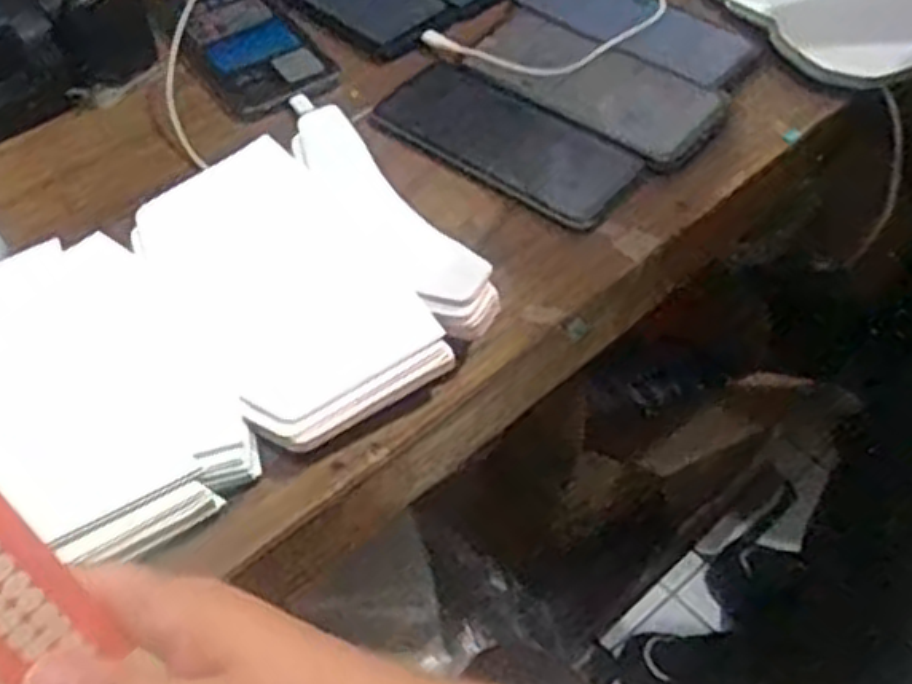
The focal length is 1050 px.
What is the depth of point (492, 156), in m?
0.630
